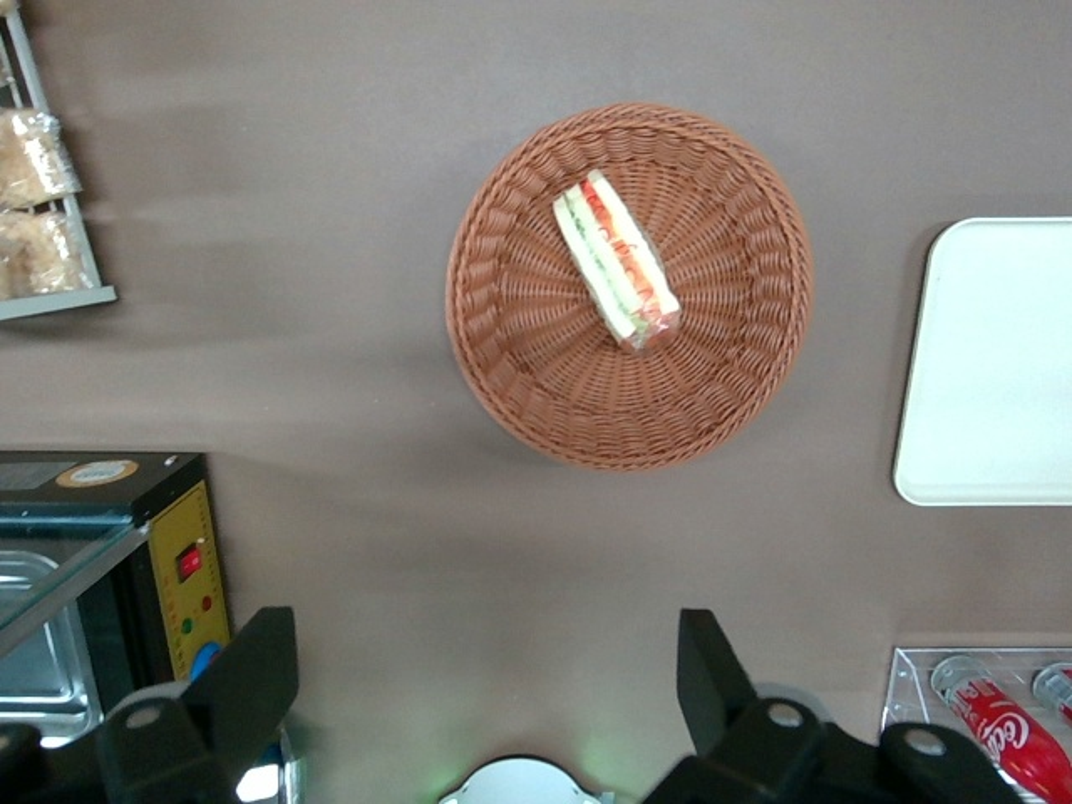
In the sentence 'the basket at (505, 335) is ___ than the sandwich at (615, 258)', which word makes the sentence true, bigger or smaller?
Bigger

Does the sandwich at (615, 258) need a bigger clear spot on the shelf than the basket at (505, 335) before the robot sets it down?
No

